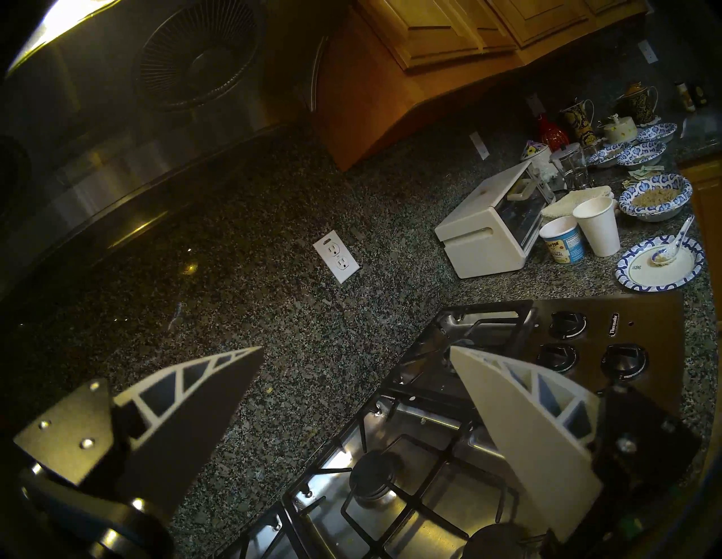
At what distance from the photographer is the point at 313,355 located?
590 mm

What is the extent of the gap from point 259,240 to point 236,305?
14.1 cm

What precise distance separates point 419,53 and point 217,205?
483 mm

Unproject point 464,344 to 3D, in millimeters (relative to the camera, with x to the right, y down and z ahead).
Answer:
(225, 141, 560)

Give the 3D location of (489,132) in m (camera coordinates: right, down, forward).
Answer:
(0.563, -0.613, 1.086)

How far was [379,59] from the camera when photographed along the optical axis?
0.451 meters

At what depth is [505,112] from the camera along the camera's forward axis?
120.6 centimetres

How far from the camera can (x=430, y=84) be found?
0.478 meters

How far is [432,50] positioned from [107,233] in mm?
691

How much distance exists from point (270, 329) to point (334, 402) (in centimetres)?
21.9

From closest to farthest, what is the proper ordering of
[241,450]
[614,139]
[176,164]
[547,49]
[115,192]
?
[115,192] → [176,164] → [241,450] → [547,49] → [614,139]

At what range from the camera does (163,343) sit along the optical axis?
0.453 m

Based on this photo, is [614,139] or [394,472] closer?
[394,472]

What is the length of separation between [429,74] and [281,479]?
85.8 cm

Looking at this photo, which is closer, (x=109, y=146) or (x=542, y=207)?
(x=109, y=146)

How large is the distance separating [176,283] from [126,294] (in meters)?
0.088

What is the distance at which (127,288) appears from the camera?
0.433 m

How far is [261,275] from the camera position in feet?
1.832

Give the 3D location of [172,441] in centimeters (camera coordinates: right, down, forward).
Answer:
(-4.6, 4.1, 6.0)

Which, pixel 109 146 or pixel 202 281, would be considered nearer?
pixel 109 146

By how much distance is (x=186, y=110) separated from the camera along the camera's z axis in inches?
15.42

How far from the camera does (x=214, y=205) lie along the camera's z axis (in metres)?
0.526

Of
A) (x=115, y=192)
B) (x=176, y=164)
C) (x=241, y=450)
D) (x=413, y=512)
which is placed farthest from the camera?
(x=241, y=450)
